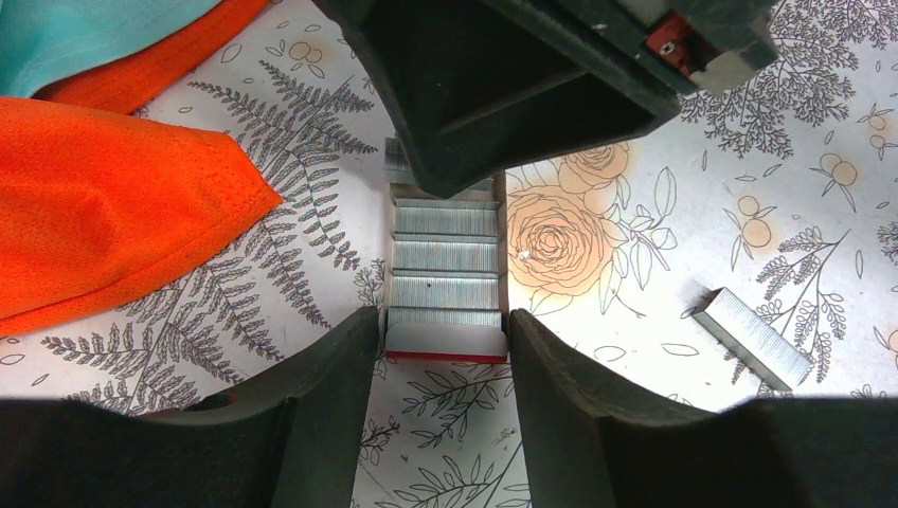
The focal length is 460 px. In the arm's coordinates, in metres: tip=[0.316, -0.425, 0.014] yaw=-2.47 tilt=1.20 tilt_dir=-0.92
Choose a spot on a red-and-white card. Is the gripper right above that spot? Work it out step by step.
Red-and-white card: at (445, 341)
Where the gripper would land: (444, 316)
Offset right in the image ~ 0.000 m
Offset up in the image ~ -0.008 m
Image right, in the arm's axes = (cos(yaw), sin(yaw)) = (cos(-2.47), sin(-2.47)) = (-0.783, -0.622)
Image up, in the arm's axes = (-sin(yaw), cos(yaw)) = (0.622, -0.783)
Move = offset right * image right + offset up * image up = 0.000 * (-0.783, -0.622) + (-0.008) * (0.622, -0.783) = (-0.005, 0.006) m
New position = tip + move = (0.316, -0.425) + (-0.005, 0.006) = (0.311, -0.419) m
Length of the move = sqrt((-0.005)**2 + 0.006**2) = 0.008 m
Lined up (within 0.02 m)? 0.008 < 0.02, so yes
